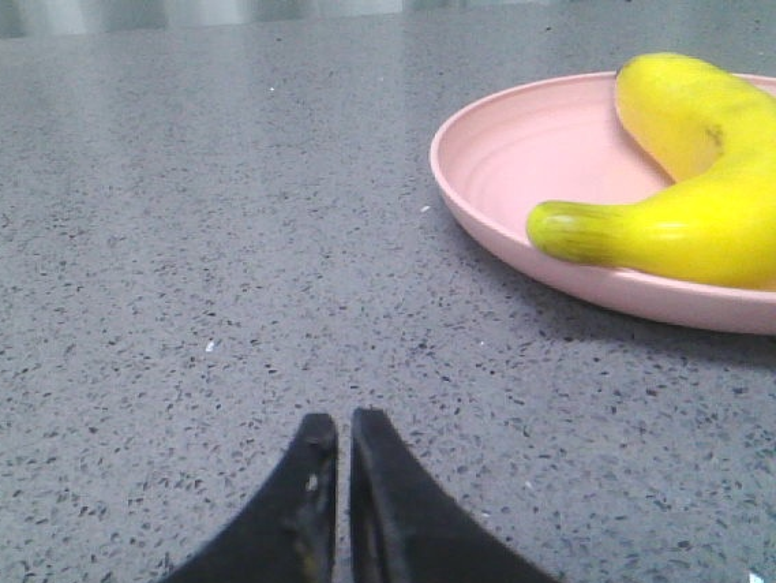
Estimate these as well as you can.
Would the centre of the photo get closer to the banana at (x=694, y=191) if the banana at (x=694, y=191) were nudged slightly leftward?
Yes.
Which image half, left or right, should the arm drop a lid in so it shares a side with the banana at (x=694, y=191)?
Right.
